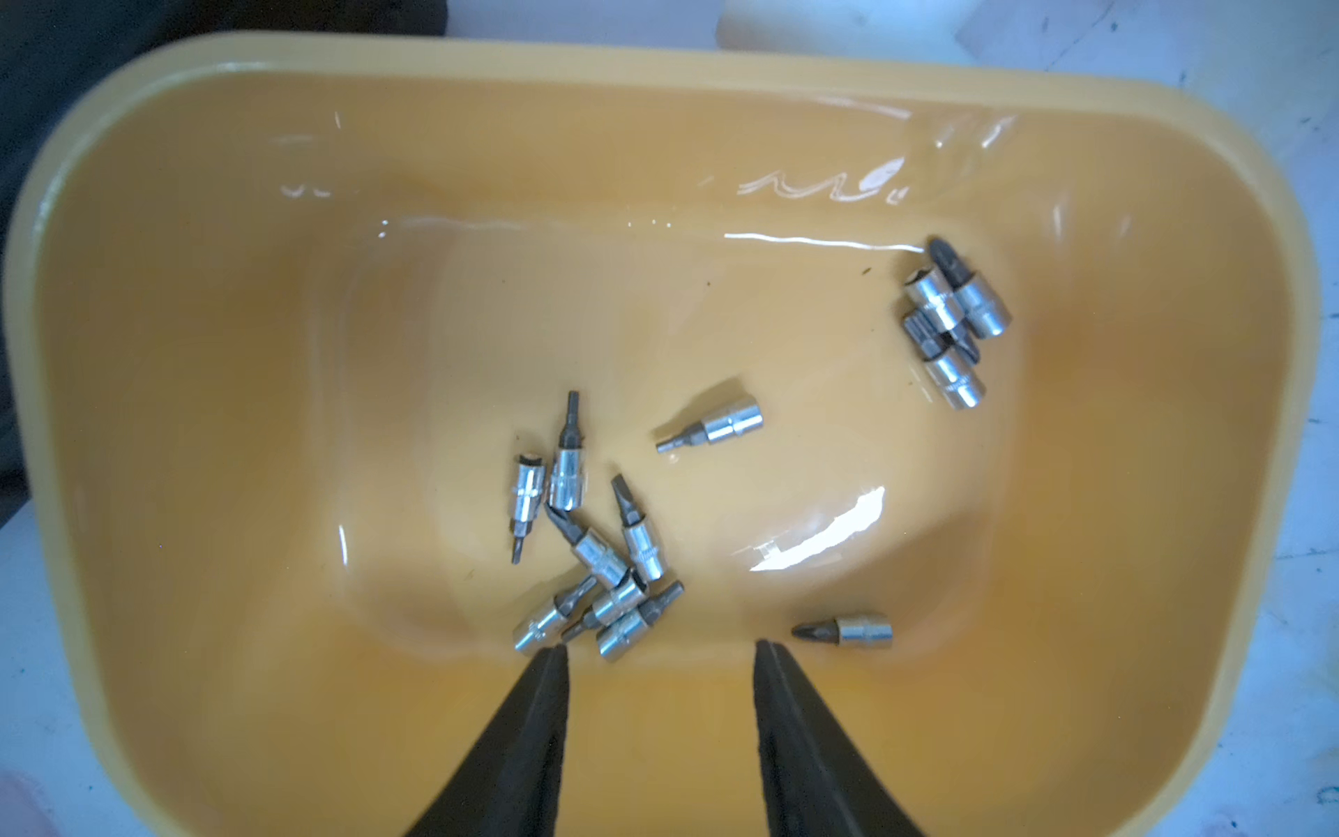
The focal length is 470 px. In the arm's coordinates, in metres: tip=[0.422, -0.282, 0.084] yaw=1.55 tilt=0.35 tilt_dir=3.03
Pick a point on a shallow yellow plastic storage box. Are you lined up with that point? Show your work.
Shallow yellow plastic storage box: pixel (341, 242)
Going straight down, the gripper lands at: (656, 553)
Gap right in the picture ≈ -0.088 m
Gap up in the picture ≈ 0.089 m
Picture right, in the arm's axes = (cos(yaw), sin(yaw)) = (cos(1.55), sin(1.55)) = (0.021, 1.000)
Picture up, in the arm's axes = (-sin(yaw), cos(yaw)) = (-1.000, 0.021)
Move = gap right · picture right + gap up · picture up = -0.088 · (0.021, 1.000) + 0.089 · (-1.000, 0.021) = (-0.091, -0.086) m
Target = tip + move = (0.422, -0.282) + (-0.091, -0.086) = (0.331, -0.368) m
Distance to move = √((-0.091)² + (-0.086)²) = 0.125 m
Lined up (within 0.02 m)? 0.125 ≥ 0.02, so no
